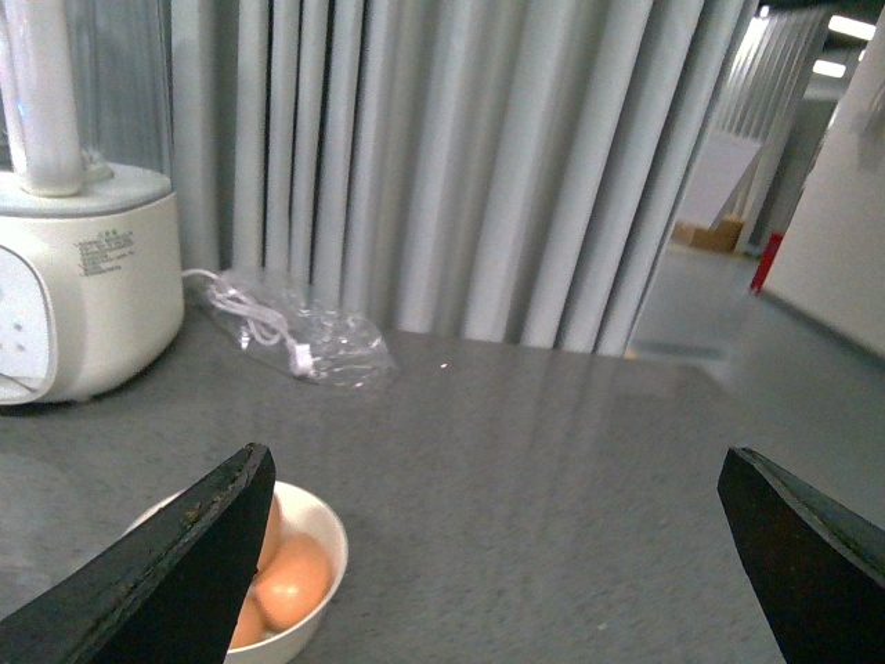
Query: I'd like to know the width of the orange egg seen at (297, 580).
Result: It's about 3.3 centimetres across.
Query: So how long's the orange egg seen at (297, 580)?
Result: 4.7 centimetres.
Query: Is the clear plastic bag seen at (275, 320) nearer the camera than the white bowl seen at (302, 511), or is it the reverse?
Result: The white bowl is in front.
